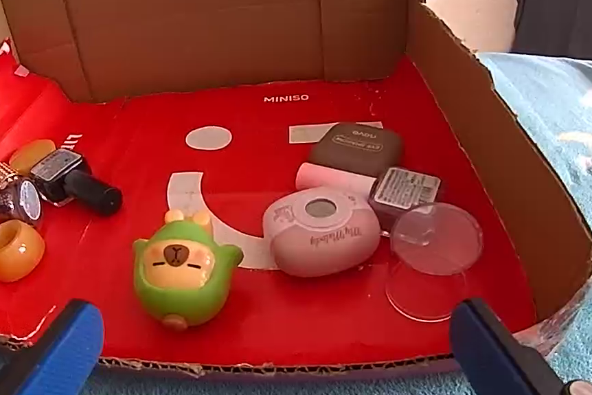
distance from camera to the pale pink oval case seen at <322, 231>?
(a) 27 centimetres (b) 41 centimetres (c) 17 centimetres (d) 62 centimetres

(c)

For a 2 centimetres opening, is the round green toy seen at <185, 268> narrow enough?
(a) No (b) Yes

(a)

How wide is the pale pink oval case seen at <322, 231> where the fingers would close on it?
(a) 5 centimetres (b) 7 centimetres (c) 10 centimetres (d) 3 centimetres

(a)

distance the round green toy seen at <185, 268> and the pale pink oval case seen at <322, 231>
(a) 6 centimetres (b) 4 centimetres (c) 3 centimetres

(a)

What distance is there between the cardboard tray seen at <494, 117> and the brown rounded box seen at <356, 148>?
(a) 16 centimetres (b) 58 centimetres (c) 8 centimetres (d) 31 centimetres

(c)

